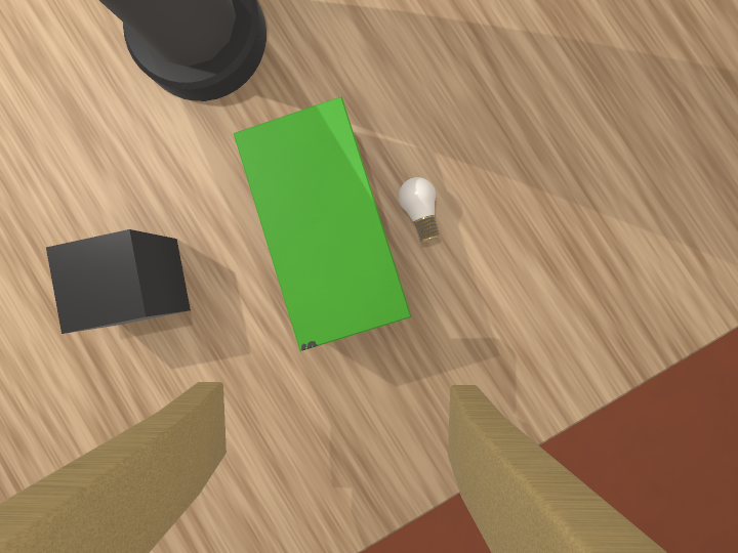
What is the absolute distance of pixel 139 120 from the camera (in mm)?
280

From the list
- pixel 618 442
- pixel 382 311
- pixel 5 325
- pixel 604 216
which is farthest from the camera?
pixel 618 442

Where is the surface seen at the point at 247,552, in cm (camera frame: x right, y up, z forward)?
(-8.2, -18.5, 27.2)

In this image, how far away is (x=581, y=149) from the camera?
0.862ft

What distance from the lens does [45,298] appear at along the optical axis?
0.28 meters

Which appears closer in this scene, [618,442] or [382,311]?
[382,311]

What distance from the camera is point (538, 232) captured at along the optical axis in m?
0.26

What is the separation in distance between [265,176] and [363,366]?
0.13 meters

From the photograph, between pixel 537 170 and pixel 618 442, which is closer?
pixel 537 170

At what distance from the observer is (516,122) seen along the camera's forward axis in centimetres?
26.5

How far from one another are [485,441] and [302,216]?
0.536ft

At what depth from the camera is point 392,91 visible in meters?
0.27

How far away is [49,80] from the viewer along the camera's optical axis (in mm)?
284

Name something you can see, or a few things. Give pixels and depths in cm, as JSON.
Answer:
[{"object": "bulb", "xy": [420, 206], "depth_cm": 24.8}, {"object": "block", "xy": [116, 280], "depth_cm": 22.7}, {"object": "box", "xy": [322, 224], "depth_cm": 22.0}]

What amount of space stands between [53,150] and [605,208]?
376mm

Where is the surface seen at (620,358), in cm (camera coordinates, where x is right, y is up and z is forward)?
(16.1, -5.3, 26.0)

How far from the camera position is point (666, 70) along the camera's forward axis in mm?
260

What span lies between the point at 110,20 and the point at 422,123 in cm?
23.0
